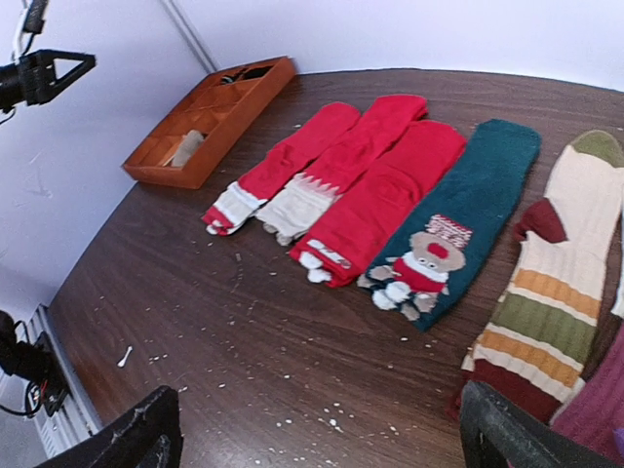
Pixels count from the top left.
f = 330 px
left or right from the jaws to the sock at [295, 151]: left
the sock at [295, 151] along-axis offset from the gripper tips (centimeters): 41
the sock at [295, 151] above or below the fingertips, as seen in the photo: above
